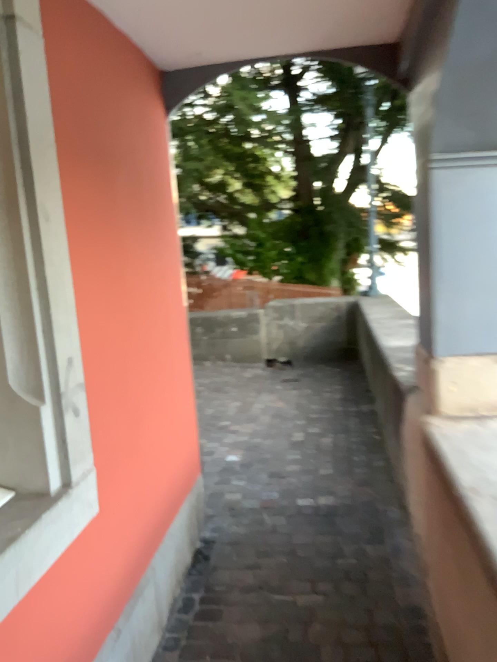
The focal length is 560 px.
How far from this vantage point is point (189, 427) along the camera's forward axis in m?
2.68

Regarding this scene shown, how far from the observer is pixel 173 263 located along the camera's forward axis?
2166 millimetres

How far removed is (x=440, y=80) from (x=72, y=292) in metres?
1.35

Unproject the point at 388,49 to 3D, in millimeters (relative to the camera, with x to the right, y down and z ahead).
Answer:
(586, -1143, 2318)

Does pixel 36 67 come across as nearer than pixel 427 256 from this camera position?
Yes

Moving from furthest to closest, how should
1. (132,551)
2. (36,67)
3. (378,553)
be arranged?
(378,553), (132,551), (36,67)

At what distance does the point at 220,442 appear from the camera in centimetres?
409

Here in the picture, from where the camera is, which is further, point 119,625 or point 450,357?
point 450,357

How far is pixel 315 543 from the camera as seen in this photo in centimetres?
259

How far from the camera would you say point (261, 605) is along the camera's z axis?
217 centimetres

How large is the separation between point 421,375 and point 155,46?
1.74 m

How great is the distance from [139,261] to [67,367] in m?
0.72

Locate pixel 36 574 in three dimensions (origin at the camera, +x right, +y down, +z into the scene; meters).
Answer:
(-0.49, 0.58, 1.29)

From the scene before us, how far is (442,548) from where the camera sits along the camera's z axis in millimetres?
1898

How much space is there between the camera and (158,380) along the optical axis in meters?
2.13

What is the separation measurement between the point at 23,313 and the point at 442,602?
59.5 inches

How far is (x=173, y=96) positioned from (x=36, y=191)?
132cm

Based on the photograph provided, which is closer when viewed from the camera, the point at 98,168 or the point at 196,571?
the point at 98,168

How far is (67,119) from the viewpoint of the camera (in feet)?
5.25

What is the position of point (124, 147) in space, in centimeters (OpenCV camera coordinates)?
(-45, -65, 204)

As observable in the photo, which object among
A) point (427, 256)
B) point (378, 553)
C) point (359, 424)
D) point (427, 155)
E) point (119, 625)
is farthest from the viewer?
point (359, 424)

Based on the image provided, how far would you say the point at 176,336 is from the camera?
2227 millimetres

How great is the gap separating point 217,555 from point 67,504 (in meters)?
1.28
